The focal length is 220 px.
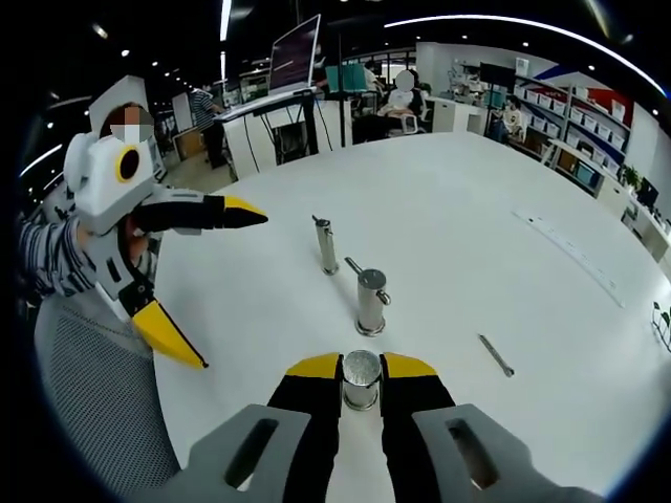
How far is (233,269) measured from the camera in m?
0.249

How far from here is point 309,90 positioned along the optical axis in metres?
0.429

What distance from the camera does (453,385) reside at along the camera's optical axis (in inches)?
5.61

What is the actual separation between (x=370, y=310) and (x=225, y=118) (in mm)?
511

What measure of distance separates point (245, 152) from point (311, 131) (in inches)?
49.95

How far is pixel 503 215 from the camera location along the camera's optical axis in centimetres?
30.8

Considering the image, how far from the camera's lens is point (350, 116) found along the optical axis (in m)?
1.819

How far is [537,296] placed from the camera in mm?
190

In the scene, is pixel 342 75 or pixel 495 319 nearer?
pixel 495 319

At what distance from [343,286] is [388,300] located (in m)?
0.089

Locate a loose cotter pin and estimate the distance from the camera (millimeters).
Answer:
[497,355], 152 millimeters

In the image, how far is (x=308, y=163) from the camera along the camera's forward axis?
47.8 centimetres

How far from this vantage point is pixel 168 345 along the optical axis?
0.084m

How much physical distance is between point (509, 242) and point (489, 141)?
73.6 cm

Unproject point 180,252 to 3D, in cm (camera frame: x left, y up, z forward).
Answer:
(26.9, 0.6, 28.2)

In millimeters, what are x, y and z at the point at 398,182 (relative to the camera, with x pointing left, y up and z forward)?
(-93, 135, 386)

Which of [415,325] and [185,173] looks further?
[185,173]

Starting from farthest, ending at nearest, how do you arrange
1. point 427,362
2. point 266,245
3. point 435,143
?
point 435,143, point 266,245, point 427,362
